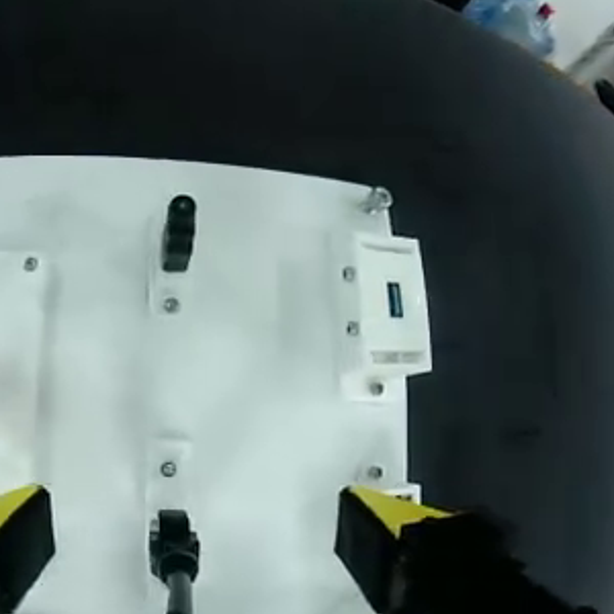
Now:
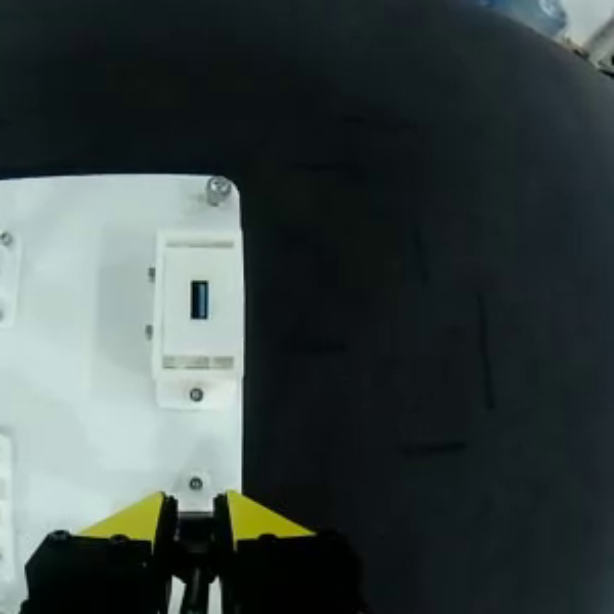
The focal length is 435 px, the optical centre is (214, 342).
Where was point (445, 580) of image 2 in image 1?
[526, 547]
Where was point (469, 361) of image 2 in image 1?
[540, 361]
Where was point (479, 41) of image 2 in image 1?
[525, 84]
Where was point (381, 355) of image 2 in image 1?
[487, 355]
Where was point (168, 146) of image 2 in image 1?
[314, 152]
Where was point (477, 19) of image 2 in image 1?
[520, 62]
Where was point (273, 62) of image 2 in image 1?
[383, 87]
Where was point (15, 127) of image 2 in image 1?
[150, 107]
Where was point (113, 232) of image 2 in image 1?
[285, 229]
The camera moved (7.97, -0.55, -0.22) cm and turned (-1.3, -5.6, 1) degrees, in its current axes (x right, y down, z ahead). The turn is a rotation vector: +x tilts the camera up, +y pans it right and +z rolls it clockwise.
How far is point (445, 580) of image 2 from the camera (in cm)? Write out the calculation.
In image 1: (526, 547)
Lens distortion: too large to triangulate
Depth ≈ 15.6 cm
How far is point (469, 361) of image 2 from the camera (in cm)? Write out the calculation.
In image 1: (540, 361)
Lens distortion: too large to triangulate
Depth ≈ 17.1 cm
